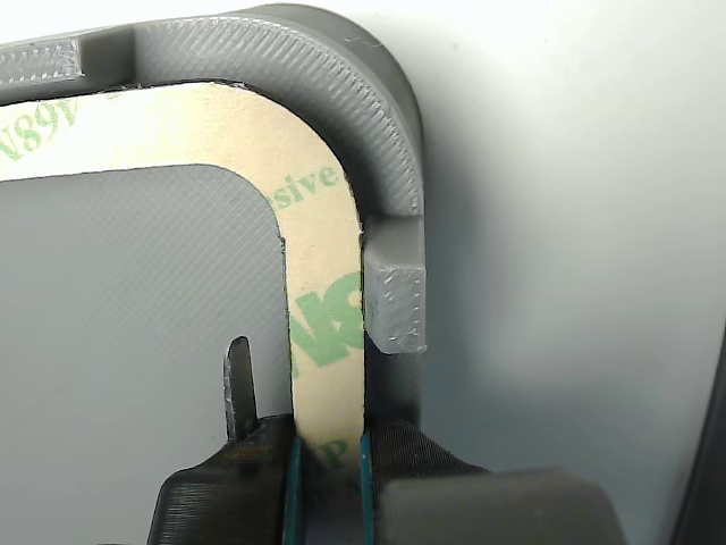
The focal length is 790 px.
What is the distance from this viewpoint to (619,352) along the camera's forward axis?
0.598ft

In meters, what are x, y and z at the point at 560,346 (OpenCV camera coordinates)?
(0.044, 0.013, 0.182)

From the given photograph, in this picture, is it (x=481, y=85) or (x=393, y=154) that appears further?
(x=481, y=85)

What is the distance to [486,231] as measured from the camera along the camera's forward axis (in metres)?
0.17

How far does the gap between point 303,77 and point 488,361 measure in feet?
0.31

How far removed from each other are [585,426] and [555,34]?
0.10 metres

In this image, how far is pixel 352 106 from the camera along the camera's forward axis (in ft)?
0.37

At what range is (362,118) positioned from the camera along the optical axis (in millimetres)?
113

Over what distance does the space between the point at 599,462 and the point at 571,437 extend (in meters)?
0.01

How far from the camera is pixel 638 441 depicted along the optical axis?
193mm

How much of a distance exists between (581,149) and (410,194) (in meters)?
0.06

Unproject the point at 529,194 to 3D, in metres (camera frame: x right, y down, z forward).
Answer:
(0.034, -0.021, 0.168)

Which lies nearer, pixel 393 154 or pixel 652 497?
pixel 393 154

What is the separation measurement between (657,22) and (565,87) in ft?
0.09

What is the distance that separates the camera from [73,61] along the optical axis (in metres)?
0.09

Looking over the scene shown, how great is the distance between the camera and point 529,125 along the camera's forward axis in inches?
6.39

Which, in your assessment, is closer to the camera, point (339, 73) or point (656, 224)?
point (339, 73)

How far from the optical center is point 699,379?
185 mm

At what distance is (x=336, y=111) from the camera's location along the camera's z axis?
0.11 m

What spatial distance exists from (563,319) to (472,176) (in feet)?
0.13

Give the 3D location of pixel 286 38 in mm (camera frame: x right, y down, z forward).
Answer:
(-13, -37, 108)
